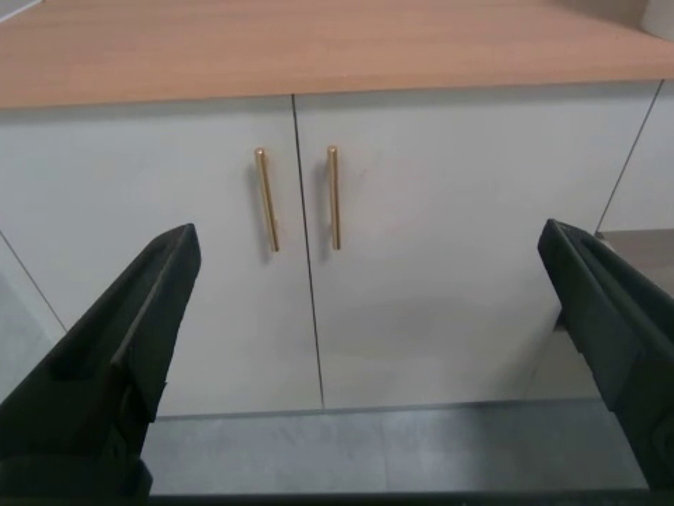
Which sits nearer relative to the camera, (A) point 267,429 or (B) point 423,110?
(B) point 423,110

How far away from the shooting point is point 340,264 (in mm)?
630

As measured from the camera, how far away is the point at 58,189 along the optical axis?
514mm

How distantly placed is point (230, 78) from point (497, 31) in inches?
13.71

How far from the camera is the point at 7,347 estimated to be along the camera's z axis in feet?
1.971

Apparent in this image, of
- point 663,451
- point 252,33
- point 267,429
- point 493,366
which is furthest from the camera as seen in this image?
point 267,429

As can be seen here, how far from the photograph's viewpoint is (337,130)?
1.617 ft

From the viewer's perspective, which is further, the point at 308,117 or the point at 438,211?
the point at 438,211

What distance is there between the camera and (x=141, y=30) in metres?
0.581

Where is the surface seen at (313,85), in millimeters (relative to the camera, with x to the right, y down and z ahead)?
(-23, -162, 445)

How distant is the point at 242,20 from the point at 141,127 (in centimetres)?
24.6

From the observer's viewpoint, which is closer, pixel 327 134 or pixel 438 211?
pixel 327 134

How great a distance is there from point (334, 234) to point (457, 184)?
0.521 ft

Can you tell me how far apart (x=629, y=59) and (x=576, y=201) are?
17.3 centimetres

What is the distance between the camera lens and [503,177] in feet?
1.801

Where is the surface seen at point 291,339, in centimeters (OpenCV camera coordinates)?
(-7.4, 13.9, 73.4)

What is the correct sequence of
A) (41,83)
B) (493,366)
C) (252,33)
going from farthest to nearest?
(493,366) → (252,33) → (41,83)

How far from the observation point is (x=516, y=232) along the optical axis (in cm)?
61.0

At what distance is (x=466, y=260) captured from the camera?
25.17 inches

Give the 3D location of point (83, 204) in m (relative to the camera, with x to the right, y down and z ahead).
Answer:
(-0.295, -0.056, 0.531)

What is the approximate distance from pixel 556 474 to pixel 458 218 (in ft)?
2.102

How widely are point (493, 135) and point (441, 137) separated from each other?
5.9 centimetres

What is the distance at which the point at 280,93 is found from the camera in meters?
0.447
